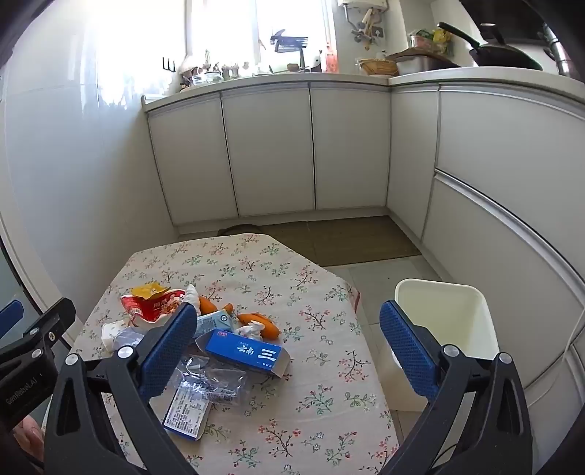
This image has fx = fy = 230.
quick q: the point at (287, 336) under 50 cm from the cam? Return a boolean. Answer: true
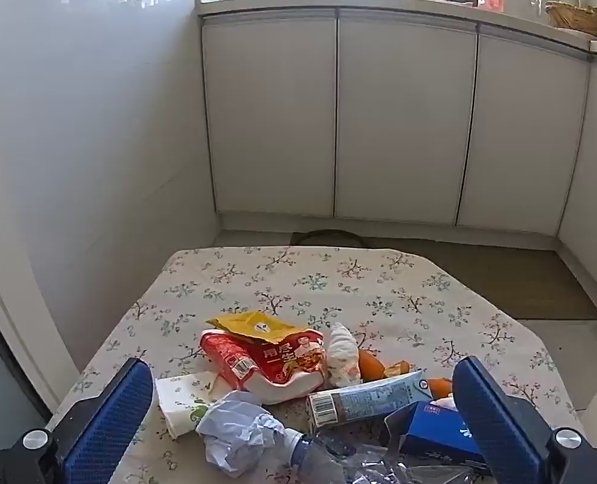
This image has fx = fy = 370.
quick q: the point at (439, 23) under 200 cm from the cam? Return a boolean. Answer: true
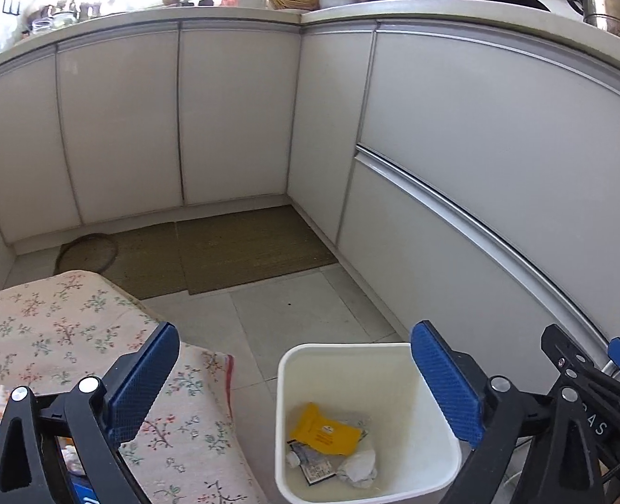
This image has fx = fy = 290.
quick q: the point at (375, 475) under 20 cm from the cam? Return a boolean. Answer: false
